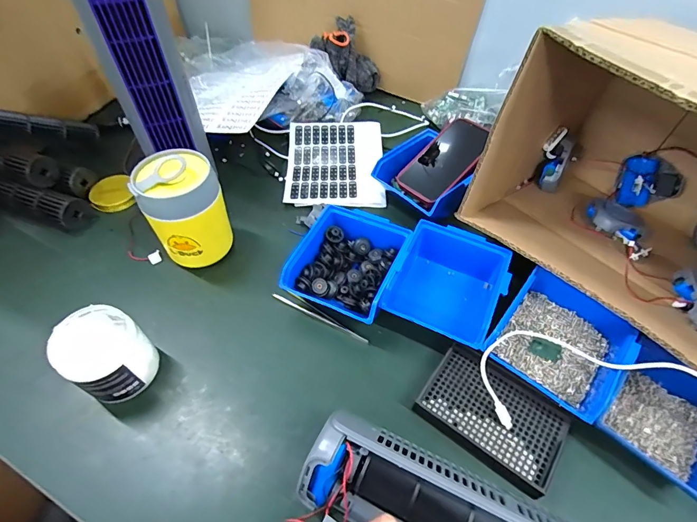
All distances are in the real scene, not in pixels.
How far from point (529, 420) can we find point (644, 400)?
0.132 m

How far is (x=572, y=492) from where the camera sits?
1.162 ft

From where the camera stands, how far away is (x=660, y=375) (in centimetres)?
42.8

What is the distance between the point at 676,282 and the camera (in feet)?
1.435

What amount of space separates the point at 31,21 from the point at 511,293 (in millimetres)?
835

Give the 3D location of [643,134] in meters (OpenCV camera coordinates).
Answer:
(0.420, -0.180, 0.555)

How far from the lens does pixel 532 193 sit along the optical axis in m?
0.571

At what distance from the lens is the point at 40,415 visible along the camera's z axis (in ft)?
1.360

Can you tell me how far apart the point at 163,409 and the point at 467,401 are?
32.1 cm

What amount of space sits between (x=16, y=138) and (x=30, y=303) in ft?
0.883

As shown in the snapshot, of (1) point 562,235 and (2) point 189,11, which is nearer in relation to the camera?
(1) point 562,235

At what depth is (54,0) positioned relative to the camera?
63.8cm

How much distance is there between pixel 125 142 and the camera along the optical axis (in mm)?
693

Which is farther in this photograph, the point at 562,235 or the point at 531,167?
the point at 531,167

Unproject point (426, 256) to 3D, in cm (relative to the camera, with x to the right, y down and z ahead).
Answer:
(10.7, -0.6, 53.5)

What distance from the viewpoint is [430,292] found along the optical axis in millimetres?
497

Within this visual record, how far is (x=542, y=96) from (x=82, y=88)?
30.14 inches

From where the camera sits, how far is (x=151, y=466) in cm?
37.5

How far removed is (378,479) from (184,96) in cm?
49.5

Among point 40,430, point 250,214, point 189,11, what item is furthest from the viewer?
point 189,11

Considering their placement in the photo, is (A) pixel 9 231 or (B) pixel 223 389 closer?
(B) pixel 223 389

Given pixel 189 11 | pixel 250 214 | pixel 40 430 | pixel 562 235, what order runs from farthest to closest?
pixel 189 11, pixel 250 214, pixel 562 235, pixel 40 430

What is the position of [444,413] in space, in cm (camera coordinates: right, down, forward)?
(9.7, 15.5, 39.5)
